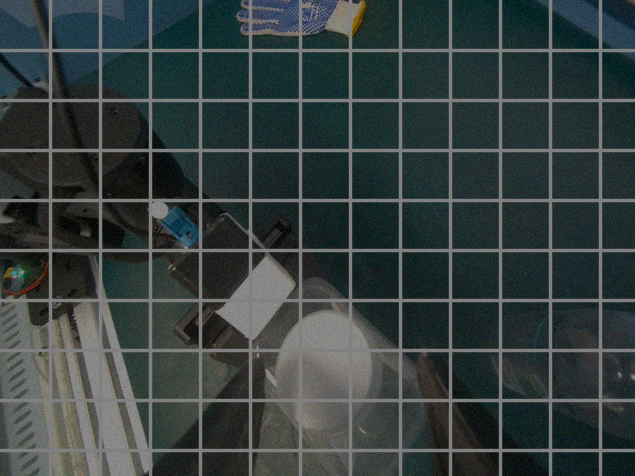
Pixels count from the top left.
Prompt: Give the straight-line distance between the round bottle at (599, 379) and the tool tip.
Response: 151 mm

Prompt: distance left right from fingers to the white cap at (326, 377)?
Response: left: 4 mm

